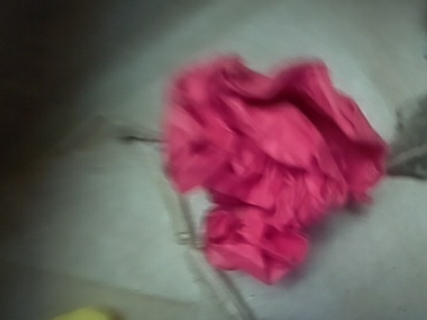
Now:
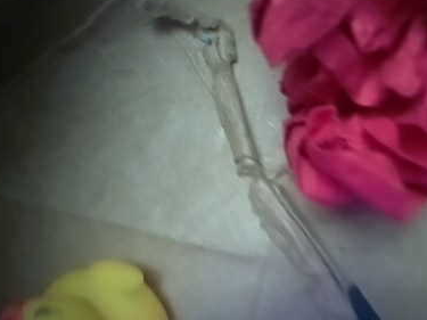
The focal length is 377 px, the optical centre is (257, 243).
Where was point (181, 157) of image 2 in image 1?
[137, 231]
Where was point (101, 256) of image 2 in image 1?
[80, 303]
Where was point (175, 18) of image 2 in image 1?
[131, 135]
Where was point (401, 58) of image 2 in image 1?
[261, 185]
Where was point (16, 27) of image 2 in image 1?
[15, 134]
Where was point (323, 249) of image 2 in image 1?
[239, 297]
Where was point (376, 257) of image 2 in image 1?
[277, 301]
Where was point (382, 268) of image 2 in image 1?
[282, 309]
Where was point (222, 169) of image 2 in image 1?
[167, 239]
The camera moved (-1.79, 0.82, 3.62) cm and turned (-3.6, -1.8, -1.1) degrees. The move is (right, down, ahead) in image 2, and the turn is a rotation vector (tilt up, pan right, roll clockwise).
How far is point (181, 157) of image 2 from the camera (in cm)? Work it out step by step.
Same point in image 1: (137, 231)
Lens distortion: small
With the camera's turn undone = (137, 231) rotated by (3.6, 1.8, 1.1) degrees = (150, 205)
Shift in y = 205 - 157 = 48 px
Pixels from centre = 205 - 243 = -38 px
Depth = (focal length * move down - pixels from centre * move ahead) / shift = (377 * 0.82 - (-38) * 3.62) / 48 = (309.14 - (-137.56)) / 48 = 446.7 / 48 = 9.3 cm
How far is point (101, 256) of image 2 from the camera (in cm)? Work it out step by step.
Same point in image 1: (80, 303)
Lens distortion: small
With the camera's turn undone = (80, 303) rotated by (3.6, 1.8, 1.1) degrees = (95, 275)
Shift in y = 275 - 256 = 19 px
Pixels from centre = 275 - 243 = 32 px
Depth = (focal length * move down - pixels from centre * move ahead) / shift = (377 * 0.82 - 32 * 3.62) / 19 = (309.14 - 115.84) / 19 = 193.3 / 19 = 10.2 cm
